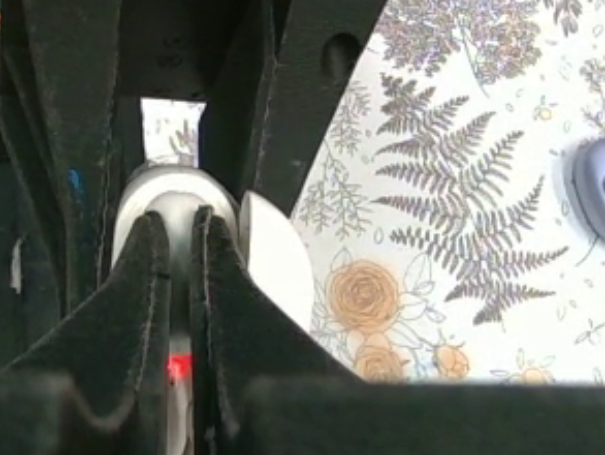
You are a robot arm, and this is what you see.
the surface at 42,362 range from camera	8.2 cm.
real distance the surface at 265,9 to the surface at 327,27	1.4 cm.
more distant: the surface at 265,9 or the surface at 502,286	The surface at 502,286.
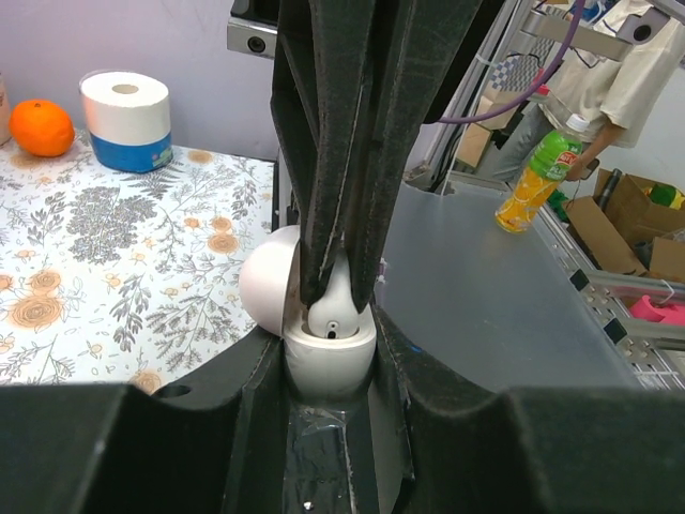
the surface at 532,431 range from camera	3.3 cm.
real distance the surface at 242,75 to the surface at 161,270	37.0 cm.
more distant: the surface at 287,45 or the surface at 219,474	The surface at 287,45.
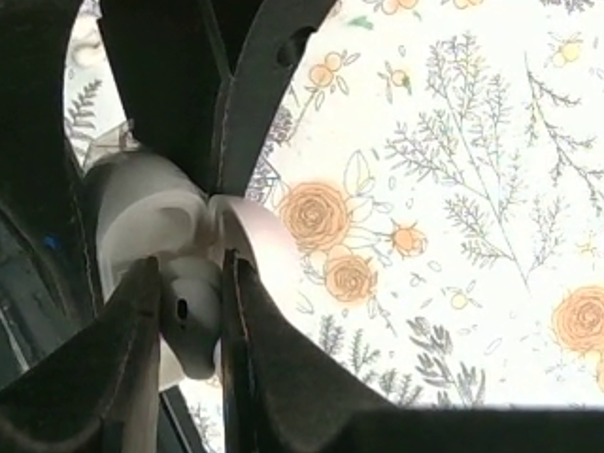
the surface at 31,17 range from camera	7.6 cm.
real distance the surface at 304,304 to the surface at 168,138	28.3 cm.
